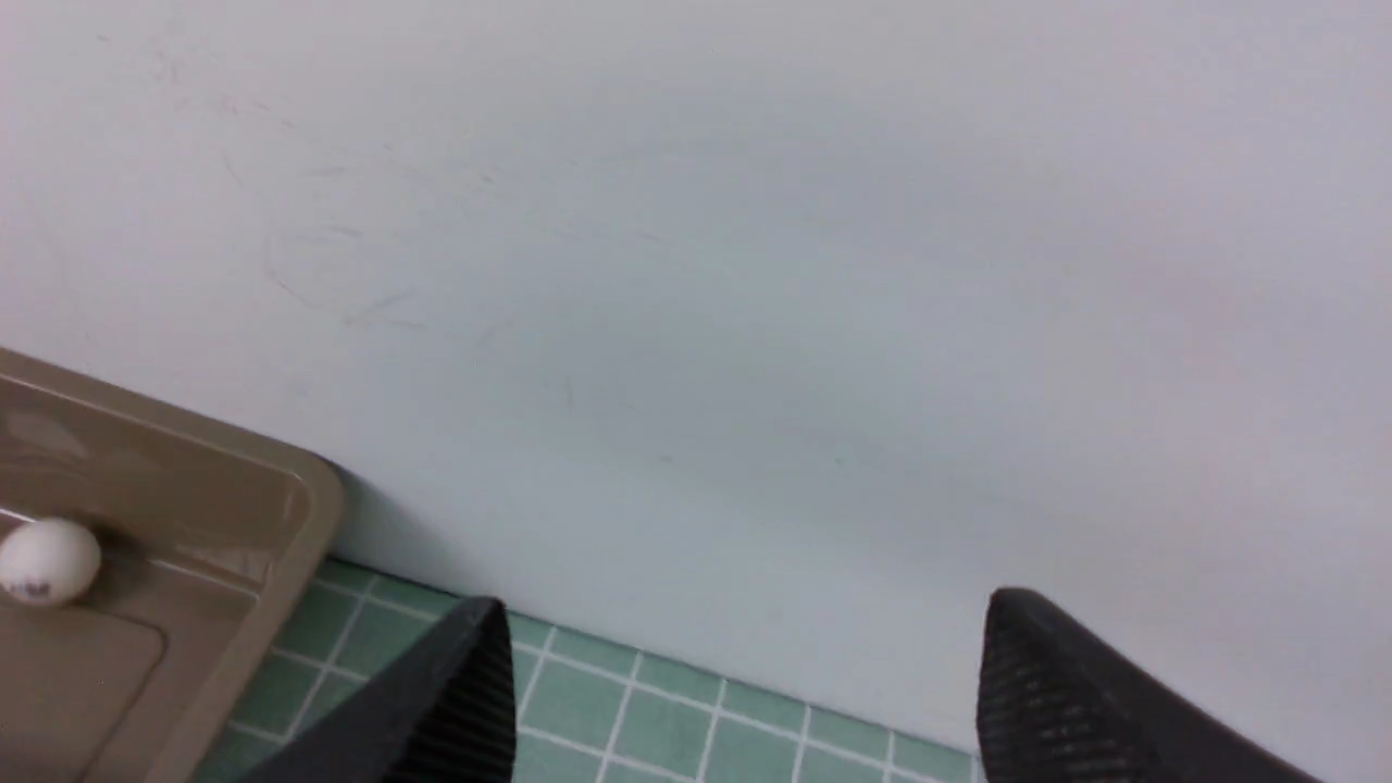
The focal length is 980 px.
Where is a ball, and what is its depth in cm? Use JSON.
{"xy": [50, 550], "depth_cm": 43.8}
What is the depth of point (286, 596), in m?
0.395
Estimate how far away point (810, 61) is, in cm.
25.2
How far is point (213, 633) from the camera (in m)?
0.455
